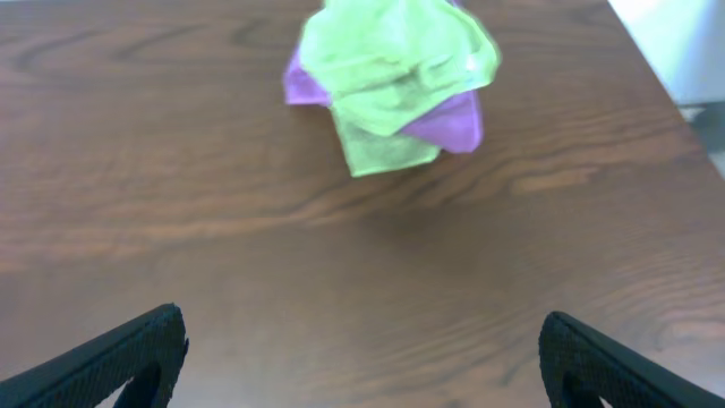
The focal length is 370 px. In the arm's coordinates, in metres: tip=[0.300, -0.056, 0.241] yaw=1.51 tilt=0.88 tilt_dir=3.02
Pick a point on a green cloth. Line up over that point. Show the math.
Green cloth: pixel (397, 54)
Going straight down, the gripper lands at: (337, 365)
Gap right in the picture ≈ 0.047 m
Gap up in the picture ≈ 0.274 m
Picture right, in the arm's axes = (cos(yaw), sin(yaw)) = (cos(1.51), sin(1.51)) = (0.061, 0.998)
Picture up, in the arm's axes = (-sin(yaw), cos(yaw)) = (-0.998, 0.061)
Move = gap right × picture right + gap up × picture up = 0.047 × (0.061, 0.998) + 0.274 × (-0.998, 0.061) = (-0.271, 0.064) m
Target = tip + move = (0.300, -0.056) + (-0.271, 0.064) = (0.029, 0.008) m
Length of the move = √((-0.271)² + 0.064²) = 0.278 m
Lined up already (within 0.02 m)? 0.278 ≥ 0.02, so no
